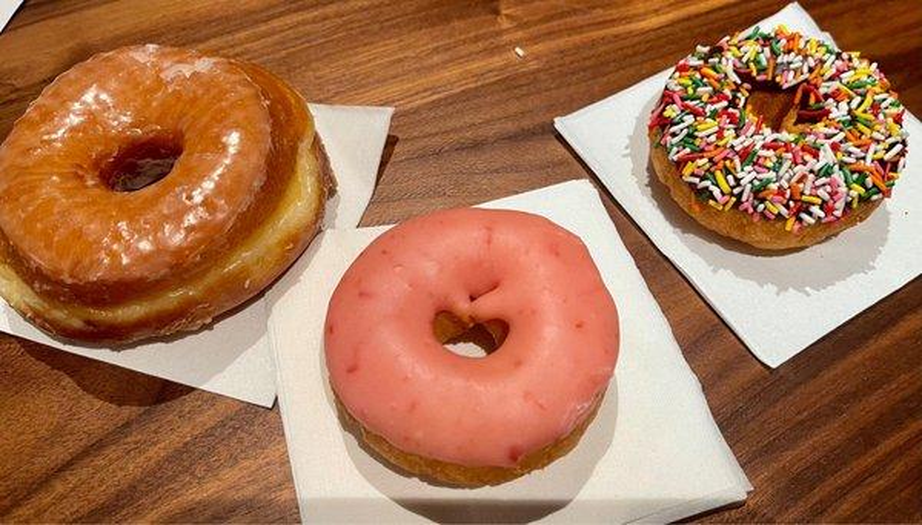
Operator: would the chocolate donut with sprinkles located at column 778, row 137 be more than 20 centimetres across
Robot: no
Operator: What's the z-distance of the glazed donut located at column 457, row 387 from the camera?
Robot: about 32.8 centimetres
Operator: Give your best guess for how wide the glazed donut located at column 457, row 387 is.
Robot: about 8.3 centimetres
Operator: Please report the distance between the lens and the chocolate donut with sprinkles located at column 778, row 137.
Robot: about 38.7 centimetres
